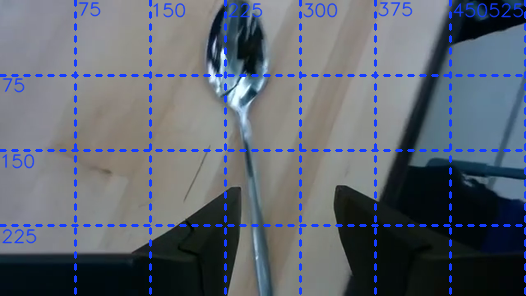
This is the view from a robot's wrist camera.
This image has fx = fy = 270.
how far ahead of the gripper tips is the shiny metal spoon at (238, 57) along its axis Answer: 7.3 centimeters
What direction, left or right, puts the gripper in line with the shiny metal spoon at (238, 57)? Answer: Left
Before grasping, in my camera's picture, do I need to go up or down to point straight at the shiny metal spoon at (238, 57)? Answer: Up
